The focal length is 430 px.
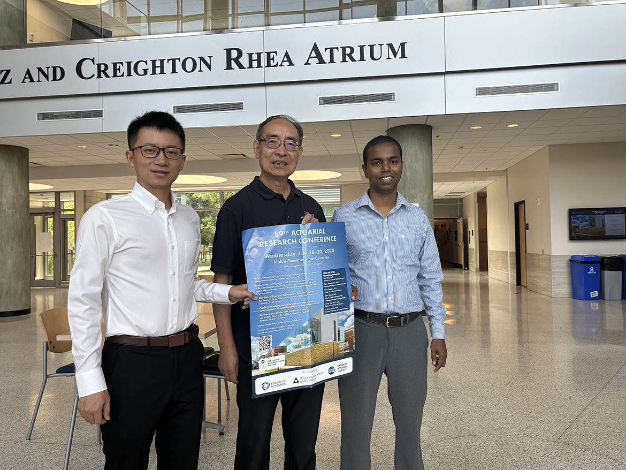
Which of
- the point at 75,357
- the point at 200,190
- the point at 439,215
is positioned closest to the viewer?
the point at 75,357

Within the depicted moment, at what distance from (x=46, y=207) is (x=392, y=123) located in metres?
13.9

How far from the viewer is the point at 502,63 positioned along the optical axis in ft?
21.4

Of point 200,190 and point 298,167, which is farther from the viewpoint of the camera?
point 200,190

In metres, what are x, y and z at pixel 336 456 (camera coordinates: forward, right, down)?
(2.67, 0.15, 1.37)

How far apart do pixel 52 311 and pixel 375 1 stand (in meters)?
6.35

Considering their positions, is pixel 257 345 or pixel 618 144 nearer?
pixel 257 345

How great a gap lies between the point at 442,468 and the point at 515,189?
11.1 meters

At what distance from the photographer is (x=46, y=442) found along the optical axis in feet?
9.53

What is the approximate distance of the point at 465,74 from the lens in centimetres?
671

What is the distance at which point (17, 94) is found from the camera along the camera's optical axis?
757cm

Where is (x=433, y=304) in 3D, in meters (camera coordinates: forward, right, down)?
(2.02, 0.56, 0.32)

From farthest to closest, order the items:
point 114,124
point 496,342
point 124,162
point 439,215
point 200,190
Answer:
point 439,215
point 200,190
point 124,162
point 114,124
point 496,342

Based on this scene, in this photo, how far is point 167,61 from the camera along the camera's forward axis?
7246mm

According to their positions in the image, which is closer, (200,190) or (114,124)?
(114,124)

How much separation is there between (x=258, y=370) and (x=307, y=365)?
179mm

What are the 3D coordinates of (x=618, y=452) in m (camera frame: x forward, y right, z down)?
(2.64, 1.87, 1.33)

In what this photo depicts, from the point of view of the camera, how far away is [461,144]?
30.0 feet

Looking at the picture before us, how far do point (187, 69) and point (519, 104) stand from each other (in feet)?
17.5

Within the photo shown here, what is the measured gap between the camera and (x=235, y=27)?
721 cm

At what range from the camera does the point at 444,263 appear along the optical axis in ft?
77.7

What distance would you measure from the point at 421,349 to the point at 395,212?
2.05 ft

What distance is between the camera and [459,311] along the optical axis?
8031mm
